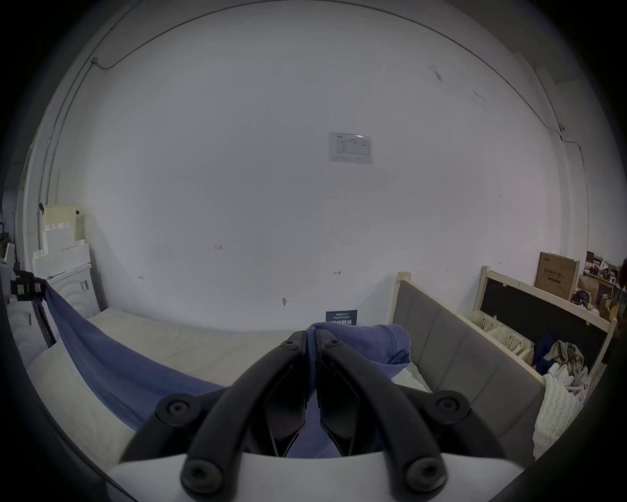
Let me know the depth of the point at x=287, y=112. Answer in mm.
Roughly 778 mm.

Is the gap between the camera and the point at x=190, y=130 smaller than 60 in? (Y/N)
Y.

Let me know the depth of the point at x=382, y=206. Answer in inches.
Roughly 35.3 in.

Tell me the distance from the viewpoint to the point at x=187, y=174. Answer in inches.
Roughly 31.3 in.

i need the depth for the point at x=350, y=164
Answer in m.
Roughly 0.850 m.

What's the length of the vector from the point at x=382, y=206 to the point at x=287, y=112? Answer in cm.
Roughly 70.0 cm.

